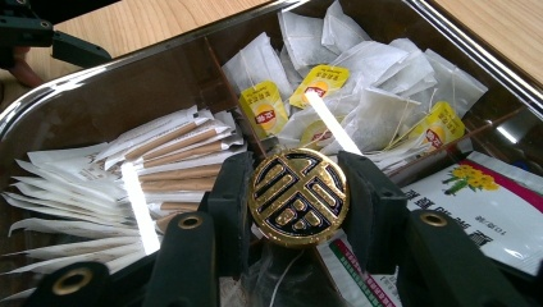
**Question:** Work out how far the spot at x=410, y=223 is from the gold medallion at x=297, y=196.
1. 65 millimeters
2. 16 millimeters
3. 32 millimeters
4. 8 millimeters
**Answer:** 3

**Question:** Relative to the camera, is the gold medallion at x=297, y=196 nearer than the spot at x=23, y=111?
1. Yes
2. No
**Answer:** 1

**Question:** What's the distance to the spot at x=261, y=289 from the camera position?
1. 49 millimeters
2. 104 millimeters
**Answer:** 2

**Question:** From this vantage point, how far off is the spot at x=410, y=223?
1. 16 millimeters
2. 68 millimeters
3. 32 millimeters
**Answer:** 2

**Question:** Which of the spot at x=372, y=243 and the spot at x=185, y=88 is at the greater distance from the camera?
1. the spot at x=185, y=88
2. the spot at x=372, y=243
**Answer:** 1

